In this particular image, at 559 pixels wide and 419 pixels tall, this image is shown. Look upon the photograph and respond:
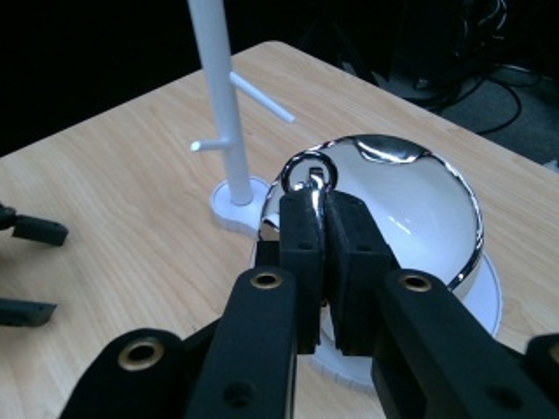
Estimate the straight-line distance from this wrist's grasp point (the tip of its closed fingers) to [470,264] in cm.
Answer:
12.7

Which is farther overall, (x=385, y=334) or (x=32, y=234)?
(x=32, y=234)

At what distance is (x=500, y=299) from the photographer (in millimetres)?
264

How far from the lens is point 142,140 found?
45.1 cm

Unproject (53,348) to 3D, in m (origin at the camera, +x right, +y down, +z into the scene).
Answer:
(-0.170, 0.104, 0.287)

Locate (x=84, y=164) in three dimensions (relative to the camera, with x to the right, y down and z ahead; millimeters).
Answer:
(-219, -50, 430)

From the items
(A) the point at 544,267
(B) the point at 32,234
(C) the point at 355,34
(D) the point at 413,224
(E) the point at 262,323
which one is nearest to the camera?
(E) the point at 262,323

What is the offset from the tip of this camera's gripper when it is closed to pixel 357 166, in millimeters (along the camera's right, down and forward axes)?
(45, -37, 159)

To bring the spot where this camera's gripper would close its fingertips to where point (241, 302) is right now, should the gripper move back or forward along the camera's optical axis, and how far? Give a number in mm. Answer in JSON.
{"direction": "back", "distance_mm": 46}

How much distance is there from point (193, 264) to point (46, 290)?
0.410 ft

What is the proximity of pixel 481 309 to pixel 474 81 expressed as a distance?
1653 mm

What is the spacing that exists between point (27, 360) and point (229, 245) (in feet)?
0.564

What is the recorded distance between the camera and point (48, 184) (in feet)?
1.356

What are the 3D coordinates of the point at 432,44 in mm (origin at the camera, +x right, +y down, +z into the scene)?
(586, -633, 1435)

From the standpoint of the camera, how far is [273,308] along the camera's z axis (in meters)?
0.065

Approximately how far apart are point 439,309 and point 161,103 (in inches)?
19.68

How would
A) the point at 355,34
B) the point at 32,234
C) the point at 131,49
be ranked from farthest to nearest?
1. the point at 355,34
2. the point at 131,49
3. the point at 32,234

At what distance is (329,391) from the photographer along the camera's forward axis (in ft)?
0.814

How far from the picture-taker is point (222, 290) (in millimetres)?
306

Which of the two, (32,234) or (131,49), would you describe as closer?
(32,234)

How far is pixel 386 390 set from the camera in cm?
7.2

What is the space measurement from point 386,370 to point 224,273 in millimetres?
253

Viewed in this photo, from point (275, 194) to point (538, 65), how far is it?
1862 mm

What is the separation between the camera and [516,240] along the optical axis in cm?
31.5

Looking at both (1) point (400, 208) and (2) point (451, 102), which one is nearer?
(1) point (400, 208)

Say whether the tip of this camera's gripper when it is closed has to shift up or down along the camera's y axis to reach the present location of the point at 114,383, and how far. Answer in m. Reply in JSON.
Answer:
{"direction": "down", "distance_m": 0.018}

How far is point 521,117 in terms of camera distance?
1.449m
